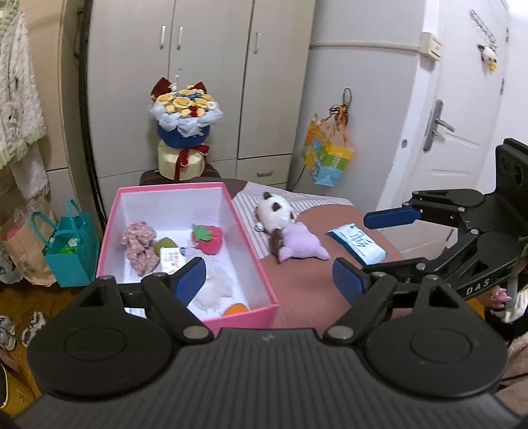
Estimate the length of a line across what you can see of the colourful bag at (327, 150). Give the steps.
Real size ≈ 30.7 cm
Edges: (324, 118), (331, 186)
Size in pixels = √((331 - 324)² + (186 - 118)²) = 68 px
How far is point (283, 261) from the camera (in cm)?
46.6
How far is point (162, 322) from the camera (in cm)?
6.5
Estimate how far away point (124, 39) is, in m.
0.686
